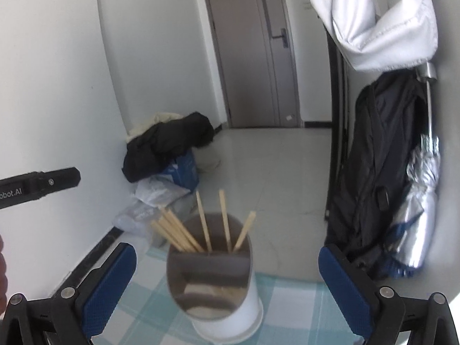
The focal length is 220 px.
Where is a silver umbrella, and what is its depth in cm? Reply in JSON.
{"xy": [410, 233], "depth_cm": 22.8}
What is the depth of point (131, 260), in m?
0.096
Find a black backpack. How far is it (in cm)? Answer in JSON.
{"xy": [390, 111], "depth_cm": 24.6}
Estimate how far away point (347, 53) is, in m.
0.228
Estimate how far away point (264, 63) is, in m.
2.035
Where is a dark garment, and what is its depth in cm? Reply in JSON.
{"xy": [151, 152], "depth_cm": 107.9}
